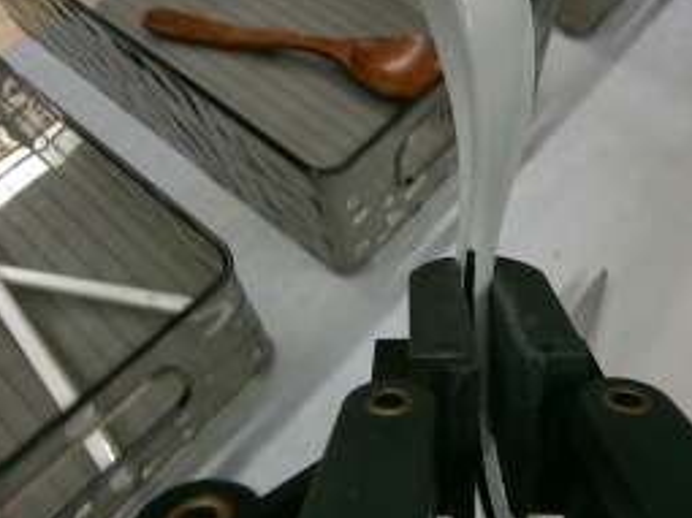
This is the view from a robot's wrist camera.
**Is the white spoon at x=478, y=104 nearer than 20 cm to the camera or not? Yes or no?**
yes

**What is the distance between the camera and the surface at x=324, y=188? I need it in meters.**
0.198

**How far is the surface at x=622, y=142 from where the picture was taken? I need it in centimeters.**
27.8

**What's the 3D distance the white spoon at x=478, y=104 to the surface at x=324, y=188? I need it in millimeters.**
111

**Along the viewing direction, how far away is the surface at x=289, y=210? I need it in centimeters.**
23.9

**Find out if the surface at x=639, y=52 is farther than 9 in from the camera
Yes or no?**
yes

